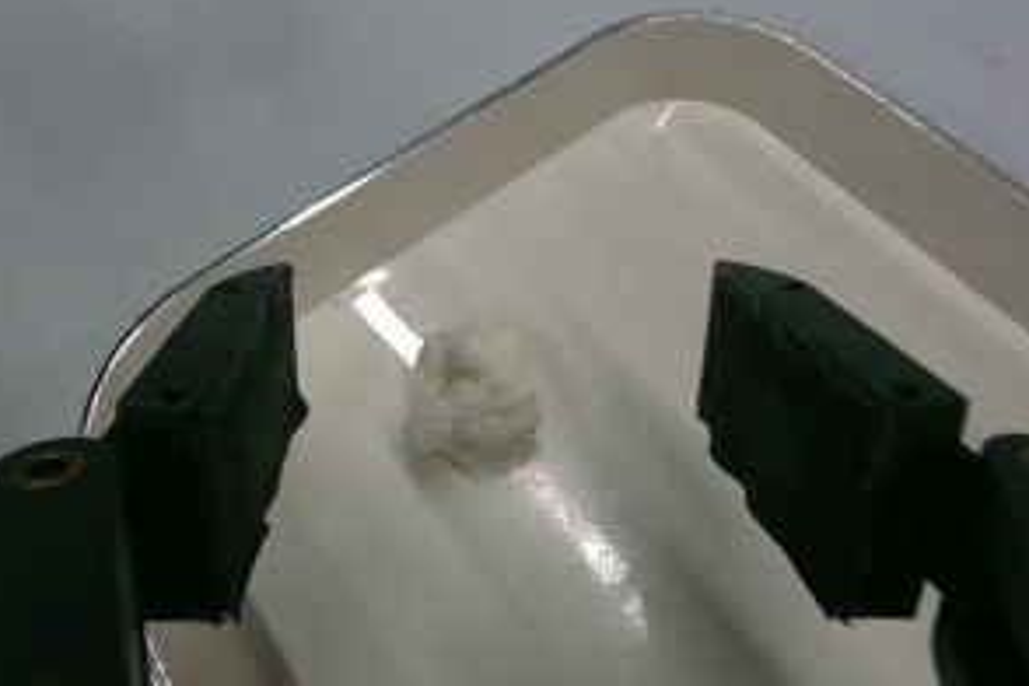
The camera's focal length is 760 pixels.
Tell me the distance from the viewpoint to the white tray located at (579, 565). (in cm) 11.6 cm
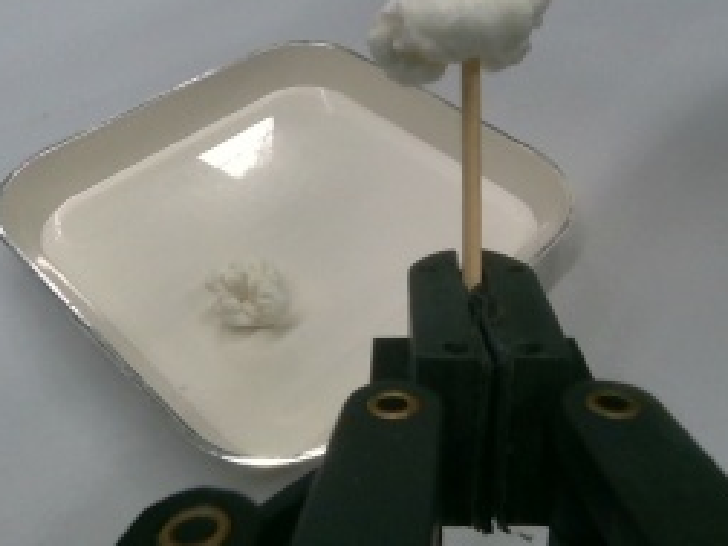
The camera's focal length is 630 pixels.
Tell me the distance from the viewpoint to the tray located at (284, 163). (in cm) 24.1 cm
